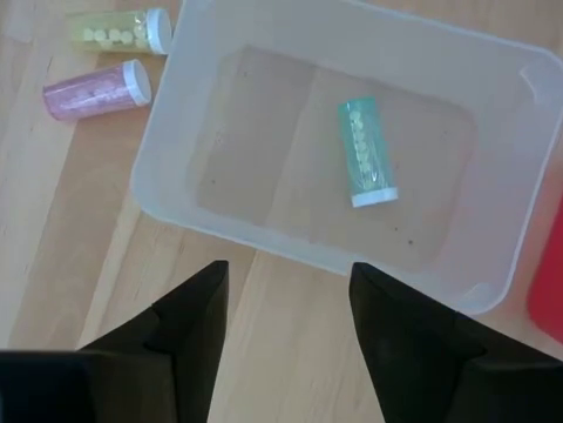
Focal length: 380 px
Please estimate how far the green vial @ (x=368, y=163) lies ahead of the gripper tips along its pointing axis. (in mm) 123 millimeters
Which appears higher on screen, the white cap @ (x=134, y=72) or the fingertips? the white cap @ (x=134, y=72)
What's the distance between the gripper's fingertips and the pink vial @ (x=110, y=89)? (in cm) 18.7 centimeters
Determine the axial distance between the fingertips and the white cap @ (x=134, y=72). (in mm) 151 millimeters
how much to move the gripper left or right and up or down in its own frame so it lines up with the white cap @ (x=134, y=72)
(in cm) 8.6 centimeters left; 5.8 centimeters up
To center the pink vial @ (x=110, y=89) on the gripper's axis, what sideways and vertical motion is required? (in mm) 101 millimeters left; 48 millimeters up
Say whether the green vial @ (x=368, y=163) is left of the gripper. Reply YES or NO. NO
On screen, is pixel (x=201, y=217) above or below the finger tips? above
